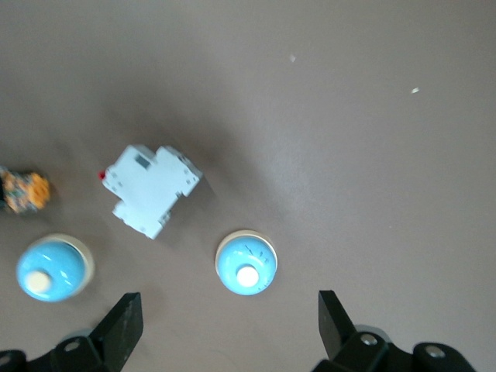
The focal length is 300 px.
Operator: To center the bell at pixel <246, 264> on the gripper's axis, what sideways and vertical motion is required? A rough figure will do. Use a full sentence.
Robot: The sideways and vertical offset from the gripper's axis to the bell at pixel <246, 264> is 1 cm to the right and 3 cm down.
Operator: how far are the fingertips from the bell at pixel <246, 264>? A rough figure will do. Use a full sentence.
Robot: The gap from the gripper tips to the bell at pixel <246, 264> is around 12 cm.
